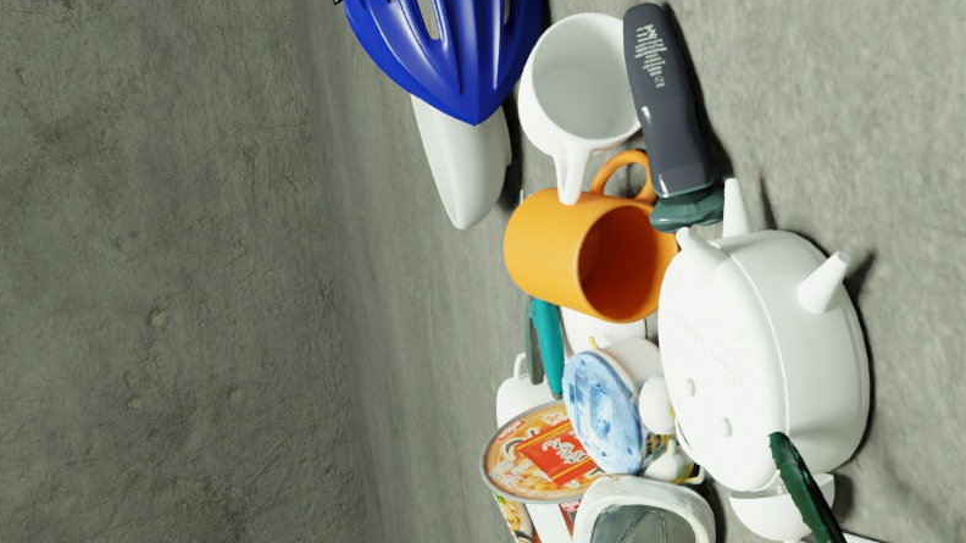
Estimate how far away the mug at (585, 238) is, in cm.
72.7
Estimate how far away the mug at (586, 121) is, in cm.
71.0
